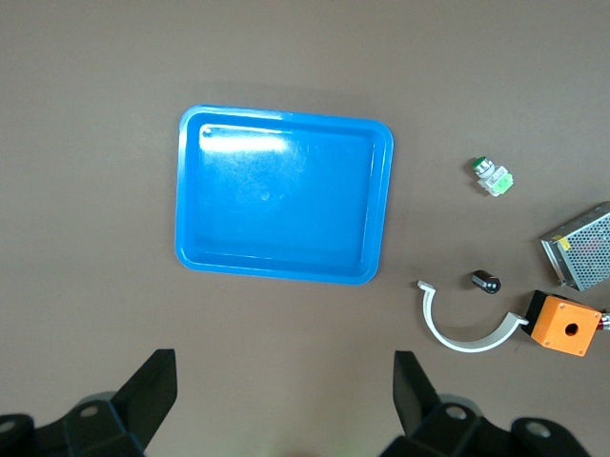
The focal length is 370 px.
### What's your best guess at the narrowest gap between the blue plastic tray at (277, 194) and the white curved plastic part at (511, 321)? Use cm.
7.6 cm.

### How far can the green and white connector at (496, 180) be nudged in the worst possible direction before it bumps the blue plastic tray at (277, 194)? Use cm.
13.0 cm.

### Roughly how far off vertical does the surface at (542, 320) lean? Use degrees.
5 deg.

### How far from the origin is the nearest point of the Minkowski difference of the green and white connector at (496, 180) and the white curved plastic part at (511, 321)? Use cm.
17.1 cm.

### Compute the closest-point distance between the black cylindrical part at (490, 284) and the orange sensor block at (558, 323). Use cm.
8.5 cm.

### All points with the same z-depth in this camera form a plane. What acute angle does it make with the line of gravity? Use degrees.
81 deg.

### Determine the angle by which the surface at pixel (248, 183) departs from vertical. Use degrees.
90 deg.

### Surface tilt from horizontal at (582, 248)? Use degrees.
2 deg.

